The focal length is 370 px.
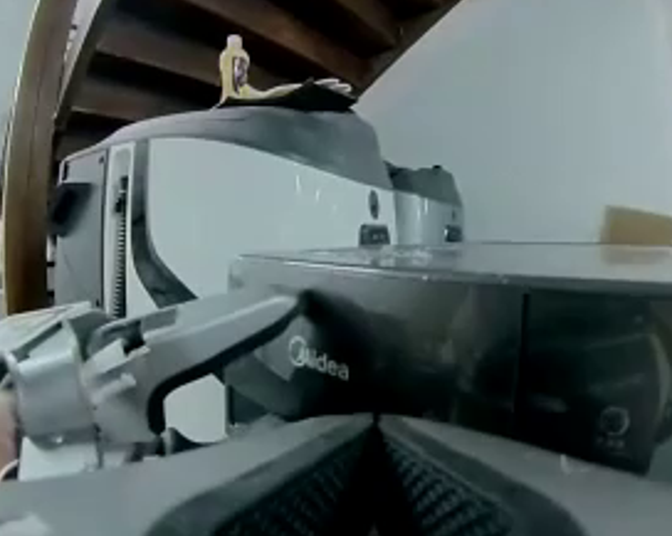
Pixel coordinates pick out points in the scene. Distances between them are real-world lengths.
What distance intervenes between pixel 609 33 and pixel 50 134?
2.218 meters

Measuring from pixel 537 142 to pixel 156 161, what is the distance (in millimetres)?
1439

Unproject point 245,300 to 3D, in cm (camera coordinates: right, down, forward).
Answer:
(-4.5, 1.6, 18.5)

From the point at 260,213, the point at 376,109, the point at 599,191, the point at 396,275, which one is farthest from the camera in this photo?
the point at 376,109

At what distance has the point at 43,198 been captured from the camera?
117.6cm

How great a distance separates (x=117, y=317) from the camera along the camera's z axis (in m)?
0.575

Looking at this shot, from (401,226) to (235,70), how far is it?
0.603 metres

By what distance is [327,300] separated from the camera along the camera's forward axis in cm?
17.1

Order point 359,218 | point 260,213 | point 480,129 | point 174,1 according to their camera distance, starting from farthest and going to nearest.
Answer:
1. point 480,129
2. point 174,1
3. point 359,218
4. point 260,213

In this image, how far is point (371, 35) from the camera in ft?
5.023

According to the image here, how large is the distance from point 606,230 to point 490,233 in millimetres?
608

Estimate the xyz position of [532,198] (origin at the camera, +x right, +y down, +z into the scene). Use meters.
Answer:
(0.824, -0.285, 1.427)

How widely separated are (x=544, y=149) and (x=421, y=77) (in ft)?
2.185

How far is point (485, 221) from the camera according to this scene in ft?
5.082

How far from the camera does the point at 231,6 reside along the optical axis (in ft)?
3.740

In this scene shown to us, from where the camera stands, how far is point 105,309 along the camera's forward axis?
1.942ft

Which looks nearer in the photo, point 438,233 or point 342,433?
point 342,433

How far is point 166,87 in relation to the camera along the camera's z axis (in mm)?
1432

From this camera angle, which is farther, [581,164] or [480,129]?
[480,129]

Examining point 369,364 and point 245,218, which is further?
point 245,218

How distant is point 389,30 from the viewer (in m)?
1.546

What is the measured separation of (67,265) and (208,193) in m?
0.408

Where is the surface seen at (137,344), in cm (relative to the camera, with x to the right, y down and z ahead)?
(-8.9, 3.5, 16.0)
